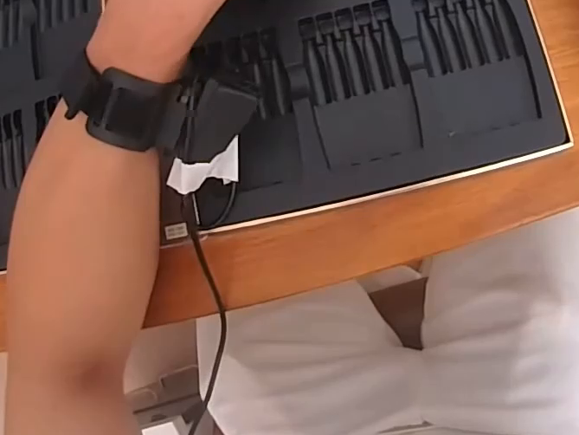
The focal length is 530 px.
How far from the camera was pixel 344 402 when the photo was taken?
1.590 feet

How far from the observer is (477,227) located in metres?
0.298

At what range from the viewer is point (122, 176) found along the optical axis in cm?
24.9

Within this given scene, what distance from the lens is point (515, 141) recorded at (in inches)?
10.80

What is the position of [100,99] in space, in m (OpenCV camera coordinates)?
(-0.090, -0.052, 0.235)

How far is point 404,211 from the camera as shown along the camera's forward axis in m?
0.306

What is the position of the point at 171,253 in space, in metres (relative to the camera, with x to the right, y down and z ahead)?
(-0.074, 0.024, 0.329)

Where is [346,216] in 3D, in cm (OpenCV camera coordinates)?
(3.4, 0.0, 31.3)

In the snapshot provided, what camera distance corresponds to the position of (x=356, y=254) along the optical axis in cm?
31.6

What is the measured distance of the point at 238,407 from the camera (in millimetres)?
544

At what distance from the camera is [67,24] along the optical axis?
1.150ft

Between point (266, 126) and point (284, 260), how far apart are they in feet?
0.265

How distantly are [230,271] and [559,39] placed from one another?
9.90 inches

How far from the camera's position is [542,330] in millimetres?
449
